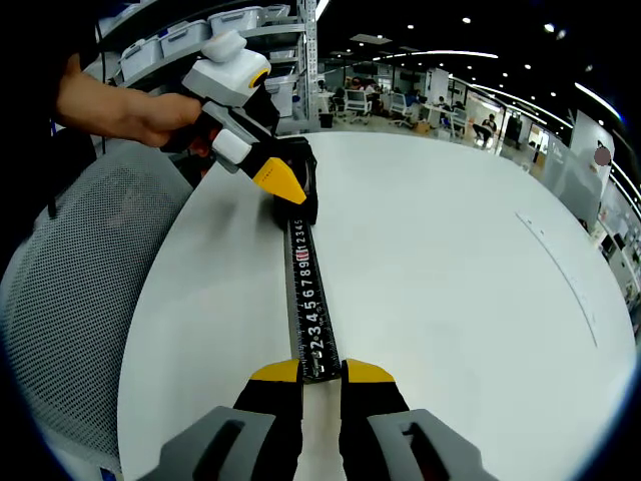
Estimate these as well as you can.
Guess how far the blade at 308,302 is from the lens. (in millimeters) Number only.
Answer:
137
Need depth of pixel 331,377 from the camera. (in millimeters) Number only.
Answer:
102
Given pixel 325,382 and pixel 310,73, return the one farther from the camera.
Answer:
pixel 310,73
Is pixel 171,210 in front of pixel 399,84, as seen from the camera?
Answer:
yes
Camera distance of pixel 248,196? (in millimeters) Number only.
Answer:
271
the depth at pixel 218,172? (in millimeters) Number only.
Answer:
348
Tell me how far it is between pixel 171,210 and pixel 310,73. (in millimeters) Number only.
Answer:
883
